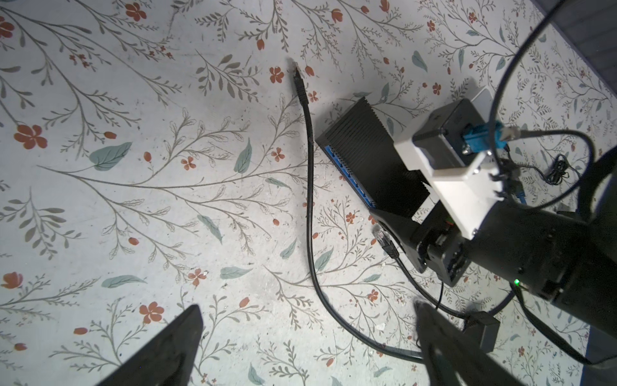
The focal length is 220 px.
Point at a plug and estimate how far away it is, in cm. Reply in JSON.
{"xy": [380, 234], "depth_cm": 27.9}
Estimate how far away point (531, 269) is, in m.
0.15
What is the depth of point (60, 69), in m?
0.17
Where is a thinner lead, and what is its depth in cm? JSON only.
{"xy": [410, 277], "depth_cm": 29.9}
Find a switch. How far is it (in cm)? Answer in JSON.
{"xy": [364, 150], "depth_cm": 24.3}
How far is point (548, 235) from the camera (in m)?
0.14
